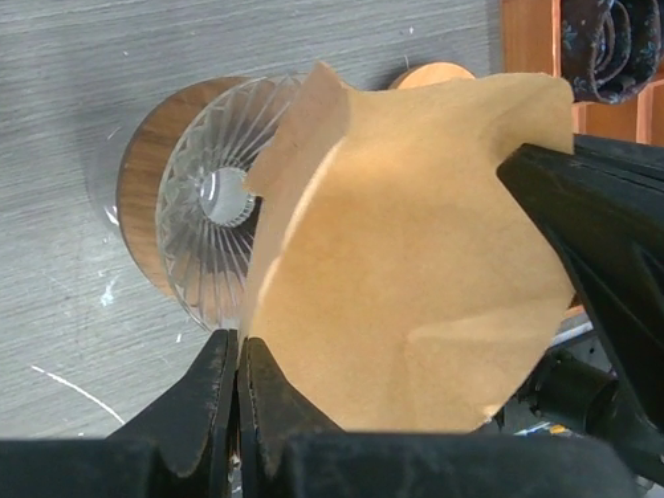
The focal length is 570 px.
### Where along the depth axis is pixel (488, 143), counting from the camera?
5.9 inches

### From the camera's point of view, is pixel (350, 327) or pixel (62, 33) farther away?
pixel (62, 33)

### distance from camera to pixel (410, 481)?
1.3 inches

### Farther one, pixel (358, 382) or pixel (9, 64)?
pixel (9, 64)

### Could you estimate how far pixel (396, 292) is from the camera?
6.5 inches

